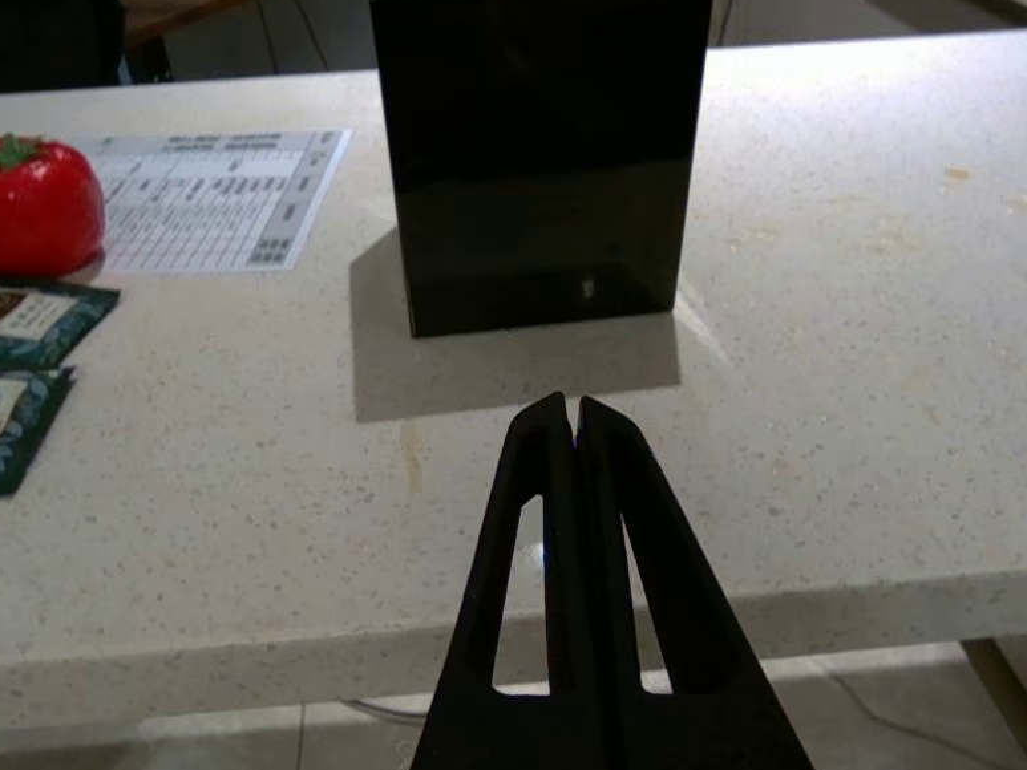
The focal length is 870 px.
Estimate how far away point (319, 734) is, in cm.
126.3
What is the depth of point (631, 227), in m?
0.378
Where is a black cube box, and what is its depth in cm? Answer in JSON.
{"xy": [541, 73], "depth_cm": 32.1}
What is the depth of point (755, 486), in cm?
33.3
